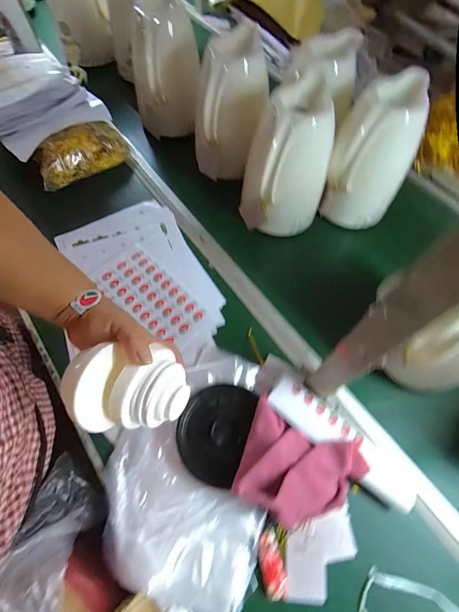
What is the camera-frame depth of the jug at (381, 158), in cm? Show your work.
Edges: (407, 67), (347, 229)
Actual size parallel to the image plane ≈ 32.8 cm
Size in pixels = sqrt((407 - 347)^2 + (229 - 67)^2) = 173 px
Focal length ≈ 320 px
Depth = focal length * actual size / size in pixels = 320 * 32.8 / 173 = 60.7 cm
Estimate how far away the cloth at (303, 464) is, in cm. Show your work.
Edges: (254, 415), (366, 473)
Actual size parallel to the image plane ≈ 17.0 cm
Size in pixels = sqrt((366 - 254)^2 + (473 - 415)^2) = 126 px
Depth = focal length * actual size / size in pixels = 320 * 17.0 / 126 = 43.2 cm
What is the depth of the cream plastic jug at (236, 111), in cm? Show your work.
Edges: (242, 22), (223, 179)
Actual size parallel to the image plane ≈ 32.5 cm
Size in pixels = sqrt((242 - 223)^2 + (179 - 22)^2) = 158 px
Depth = focal length * actual size / size in pixels = 320 * 32.5 / 158 = 65.8 cm
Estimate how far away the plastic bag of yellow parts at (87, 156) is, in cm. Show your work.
Edges: (39, 173), (123, 139)
Actual size parallel to the image plane ≈ 19.6 cm
Size in pixels = sqrt((123 - 39)^2 + (173 - 139)^2) = 91 px
Depth = focal length * actual size / size in pixels = 320 * 19.6 / 91 = 68.9 cm
